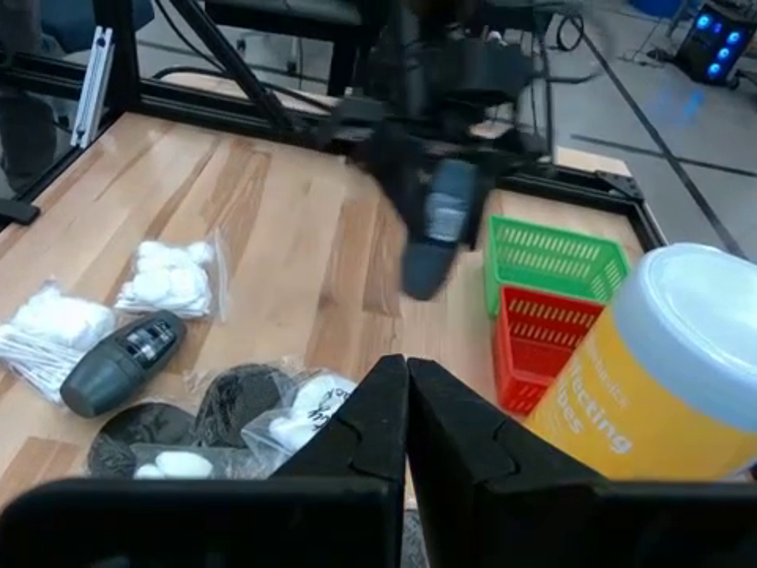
**If the arm jogs its gripper a bit to the right in the camera image, does that move it toward or away from the white lid?**
Toward

**If this photo were rotated 180 degrees, which side would the white lid be on, left or right?**
Left

